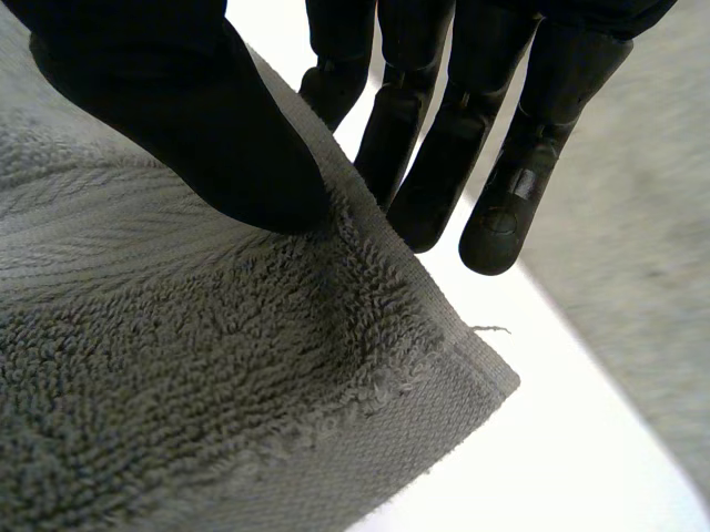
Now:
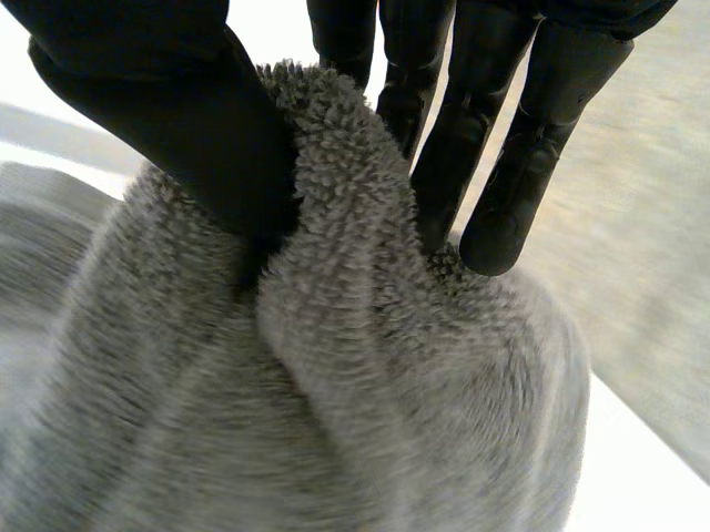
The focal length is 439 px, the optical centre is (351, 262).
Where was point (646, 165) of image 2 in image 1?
out of view
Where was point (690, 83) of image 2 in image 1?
out of view
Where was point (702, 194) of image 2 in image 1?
out of view
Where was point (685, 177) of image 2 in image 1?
out of view
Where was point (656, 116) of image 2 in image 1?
out of view
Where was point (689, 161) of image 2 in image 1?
out of view
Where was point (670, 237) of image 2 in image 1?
out of view
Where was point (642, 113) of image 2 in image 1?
out of view
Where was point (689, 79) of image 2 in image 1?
out of view
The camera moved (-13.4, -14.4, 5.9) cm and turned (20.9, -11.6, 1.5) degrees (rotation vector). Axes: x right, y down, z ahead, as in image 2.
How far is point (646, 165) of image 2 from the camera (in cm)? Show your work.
Match in image 1: out of view, so can't triangulate
Estimated depth: about 54.5 cm
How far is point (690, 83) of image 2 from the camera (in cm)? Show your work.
Match in image 1: out of view, so can't triangulate
Estimated depth: about 52.1 cm
